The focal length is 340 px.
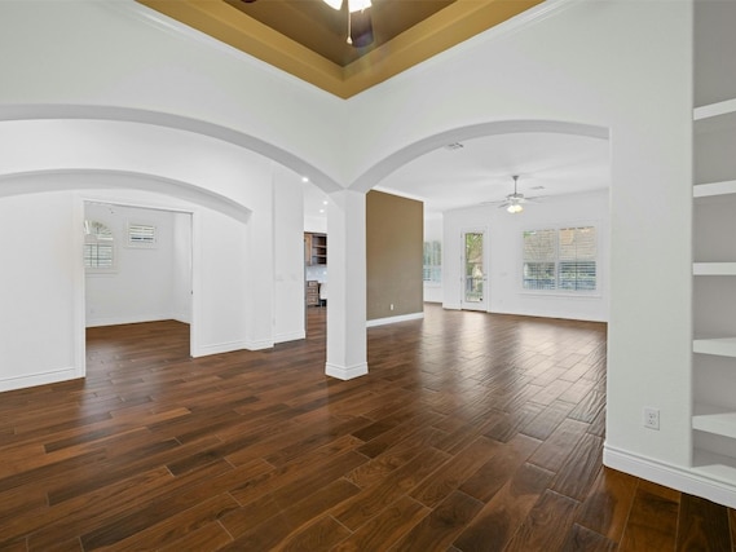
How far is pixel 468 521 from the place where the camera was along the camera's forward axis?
171cm

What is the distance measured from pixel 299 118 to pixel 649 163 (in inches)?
111

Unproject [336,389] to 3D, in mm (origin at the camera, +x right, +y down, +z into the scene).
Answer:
(-323, 1191, 3596)

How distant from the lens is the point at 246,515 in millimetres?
1772

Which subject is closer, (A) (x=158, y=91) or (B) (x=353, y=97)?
(A) (x=158, y=91)

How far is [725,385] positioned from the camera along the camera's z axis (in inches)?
77.9

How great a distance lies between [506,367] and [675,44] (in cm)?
344

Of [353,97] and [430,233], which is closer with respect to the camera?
[353,97]

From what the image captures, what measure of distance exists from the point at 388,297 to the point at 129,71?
6411 mm

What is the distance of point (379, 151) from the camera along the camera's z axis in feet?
11.2

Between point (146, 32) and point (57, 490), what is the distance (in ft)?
9.88

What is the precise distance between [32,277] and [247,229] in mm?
2540

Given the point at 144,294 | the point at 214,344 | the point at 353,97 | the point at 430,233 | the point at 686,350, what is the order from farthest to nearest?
the point at 430,233 > the point at 144,294 > the point at 214,344 > the point at 353,97 > the point at 686,350

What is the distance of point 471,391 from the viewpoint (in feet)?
11.5

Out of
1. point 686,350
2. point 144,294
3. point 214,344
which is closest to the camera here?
point 686,350

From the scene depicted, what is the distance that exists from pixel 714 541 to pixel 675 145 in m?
1.97

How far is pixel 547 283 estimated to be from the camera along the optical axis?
887cm

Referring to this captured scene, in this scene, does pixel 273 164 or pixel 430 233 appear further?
pixel 430 233

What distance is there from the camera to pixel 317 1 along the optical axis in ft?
8.55

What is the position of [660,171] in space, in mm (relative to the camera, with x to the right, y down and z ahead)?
(1673, -600, 1952)

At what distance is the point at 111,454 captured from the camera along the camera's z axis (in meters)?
2.39

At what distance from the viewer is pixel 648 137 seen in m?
1.98

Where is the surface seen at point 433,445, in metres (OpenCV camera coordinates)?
(0.47, 1.21, 2.44)
